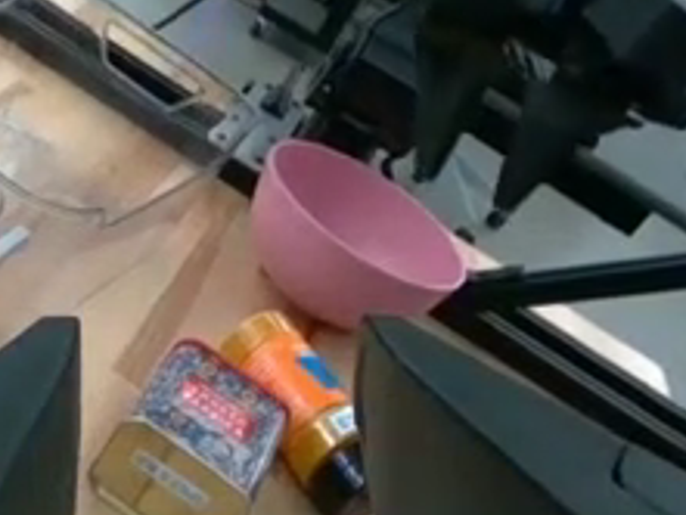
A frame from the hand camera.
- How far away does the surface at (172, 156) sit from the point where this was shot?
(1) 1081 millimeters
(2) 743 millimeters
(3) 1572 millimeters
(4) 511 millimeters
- 2
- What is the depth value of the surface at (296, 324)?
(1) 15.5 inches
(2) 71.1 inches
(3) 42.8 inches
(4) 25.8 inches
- 4
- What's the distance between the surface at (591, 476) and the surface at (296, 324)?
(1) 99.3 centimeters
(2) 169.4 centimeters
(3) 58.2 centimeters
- 3
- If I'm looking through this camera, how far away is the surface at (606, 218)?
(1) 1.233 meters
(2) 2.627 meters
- 1
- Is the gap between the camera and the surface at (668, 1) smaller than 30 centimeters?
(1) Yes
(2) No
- 2
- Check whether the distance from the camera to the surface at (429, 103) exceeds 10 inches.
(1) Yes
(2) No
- 1
